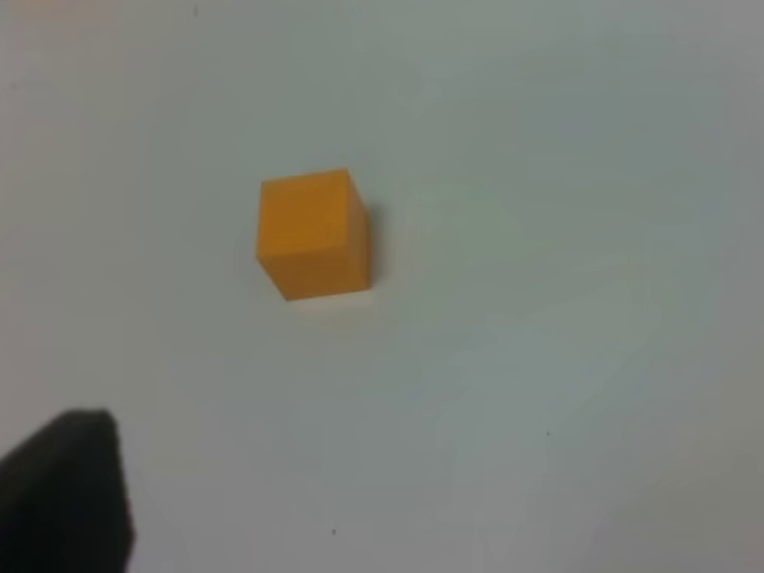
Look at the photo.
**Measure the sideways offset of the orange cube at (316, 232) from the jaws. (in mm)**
36 mm left

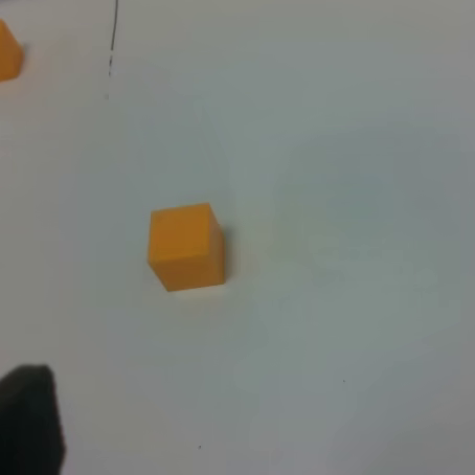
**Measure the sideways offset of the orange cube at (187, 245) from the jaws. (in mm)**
36 mm left

